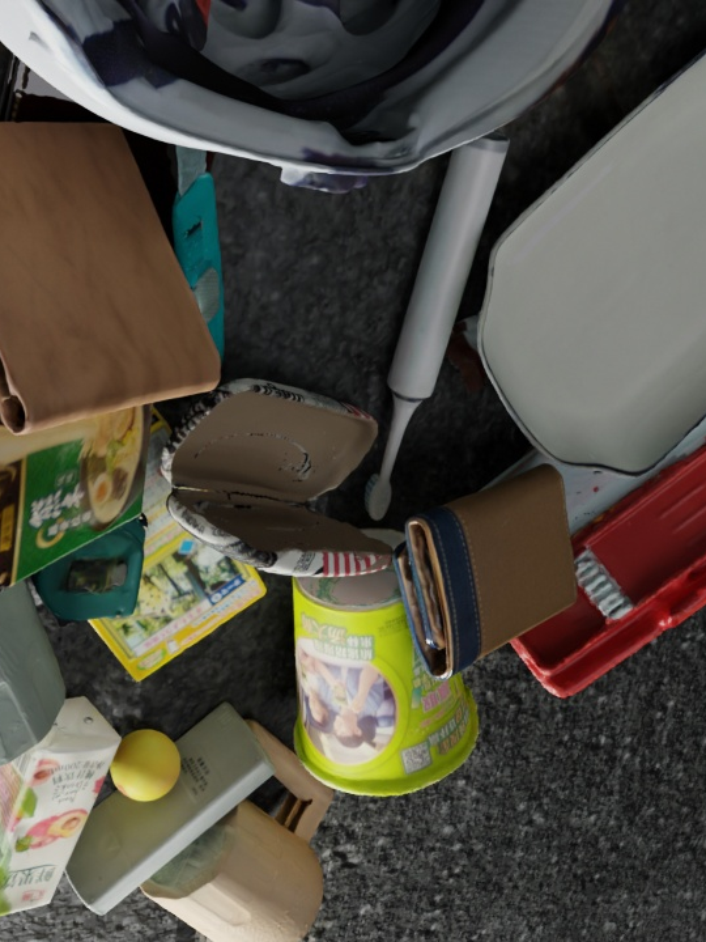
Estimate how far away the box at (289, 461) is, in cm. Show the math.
Endpoints: (163, 452), (368, 452)
Real span ≈ 10.1 cm
Apparent span = 368 − 163 = 205 px
Focal length ≈ 1200 px
Depth = focal length × real span / apparent span = 1200 × 10.1 / 205 = 59.1 cm
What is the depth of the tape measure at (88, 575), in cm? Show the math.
Endpoints: (35, 591), (145, 530)
Real span ≈ 5.9 cm
Apparent span = √((145 − 35)² + (591 − 530)²) = 126 px
Depth = focal length × real span / apparent span = 1200 × 5.9 / 126 = 56.2 cm
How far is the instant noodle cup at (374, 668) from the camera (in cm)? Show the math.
Endpoints: (387, 567), (387, 796)
Real span ≈ 13.2 cm
Apparent span = 796 − 567 = 229 px
Depth = focal length × real span / apparent span = 1200 × 13.2 / 229 = 69.2 cm
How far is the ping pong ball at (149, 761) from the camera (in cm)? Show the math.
Endpoints: (145, 729), (145, 802)
Real span ≈ 4.2 cm
Apparent span = 802 − 729 = 73 px
Depth = focal length × real span / apparent span = 1200 × 4.2 / 73 = 69.0 cm
